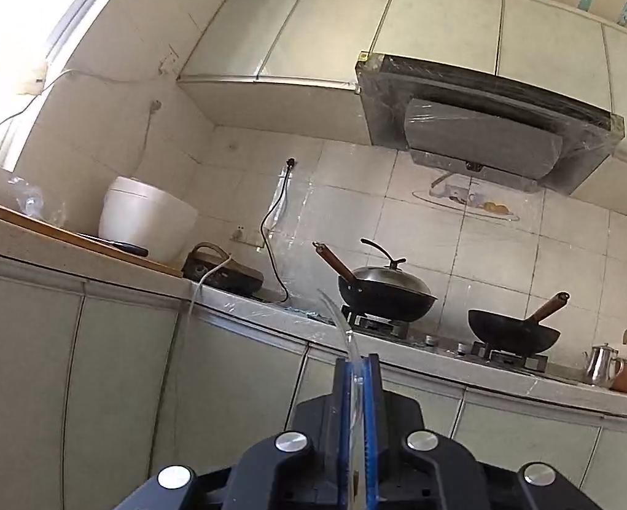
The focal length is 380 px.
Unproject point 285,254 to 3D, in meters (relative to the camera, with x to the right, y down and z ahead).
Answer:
(-0.114, -0.004, 1.561)

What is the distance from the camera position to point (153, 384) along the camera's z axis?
93.1cm

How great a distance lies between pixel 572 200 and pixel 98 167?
6.111 ft

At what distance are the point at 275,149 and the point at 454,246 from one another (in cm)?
90.1

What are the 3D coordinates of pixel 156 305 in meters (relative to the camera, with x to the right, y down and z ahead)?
(-0.399, 0.122, 0.898)

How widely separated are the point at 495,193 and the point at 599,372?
814mm

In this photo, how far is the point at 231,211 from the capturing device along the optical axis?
5.476 ft

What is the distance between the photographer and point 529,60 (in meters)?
1.071

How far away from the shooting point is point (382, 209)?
4.935 feet

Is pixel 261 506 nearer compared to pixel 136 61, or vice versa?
pixel 261 506

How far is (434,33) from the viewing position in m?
1.181

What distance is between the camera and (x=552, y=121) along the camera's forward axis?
977 mm

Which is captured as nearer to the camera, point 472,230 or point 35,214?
point 35,214

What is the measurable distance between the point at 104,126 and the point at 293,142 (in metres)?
0.844

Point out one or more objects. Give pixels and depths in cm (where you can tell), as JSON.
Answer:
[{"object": "clear plastic utensil", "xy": [340, 324]}, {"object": "range hood", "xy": [490, 124], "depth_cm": 113.4}]

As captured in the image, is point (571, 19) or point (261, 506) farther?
point (571, 19)

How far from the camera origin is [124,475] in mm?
824

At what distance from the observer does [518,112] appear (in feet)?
3.359
